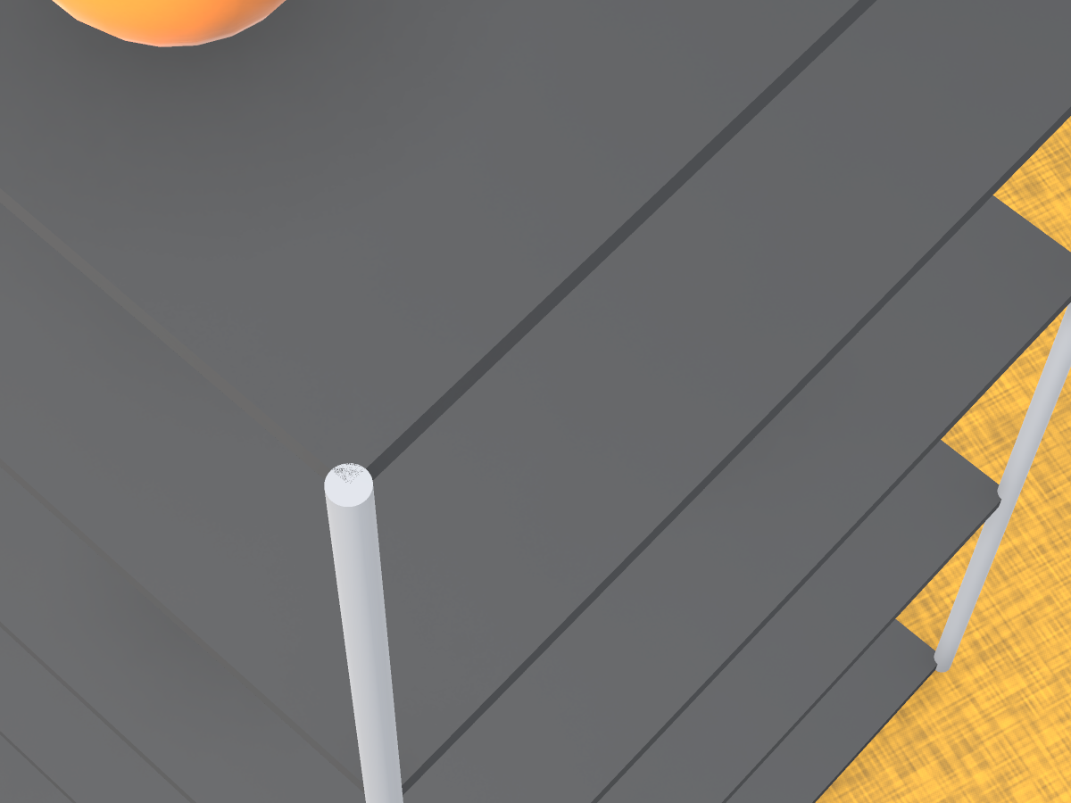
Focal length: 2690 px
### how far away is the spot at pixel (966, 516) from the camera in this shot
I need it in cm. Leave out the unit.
98.1

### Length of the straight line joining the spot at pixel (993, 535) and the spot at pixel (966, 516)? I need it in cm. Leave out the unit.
3.4

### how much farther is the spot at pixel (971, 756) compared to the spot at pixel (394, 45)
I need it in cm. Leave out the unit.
62.9

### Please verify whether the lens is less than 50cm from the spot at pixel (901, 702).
Nope

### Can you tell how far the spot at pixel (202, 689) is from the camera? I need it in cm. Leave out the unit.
77.5

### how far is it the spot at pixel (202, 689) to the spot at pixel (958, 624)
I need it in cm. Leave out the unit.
41.1

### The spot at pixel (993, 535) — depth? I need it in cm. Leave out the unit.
101.1

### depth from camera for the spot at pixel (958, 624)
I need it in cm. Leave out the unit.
108.7

